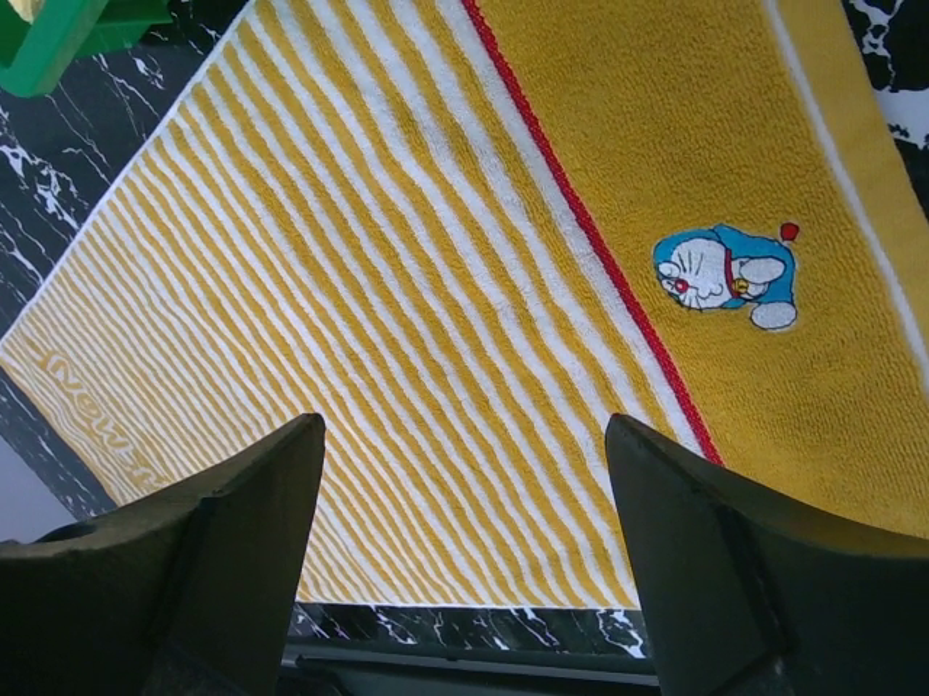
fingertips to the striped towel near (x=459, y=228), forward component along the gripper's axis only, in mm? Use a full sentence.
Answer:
The along-axis distance from the fingertips to the striped towel near (x=459, y=228) works out to 112 mm.
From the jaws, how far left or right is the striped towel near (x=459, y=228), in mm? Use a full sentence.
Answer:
Seen from the wrist camera, the striped towel near (x=459, y=228) is offset from the fingertips by 2 mm to the left.
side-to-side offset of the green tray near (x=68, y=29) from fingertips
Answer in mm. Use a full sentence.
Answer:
Measured left/right from the fingertips, the green tray sits 148 mm to the left.
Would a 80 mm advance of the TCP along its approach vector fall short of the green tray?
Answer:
Yes
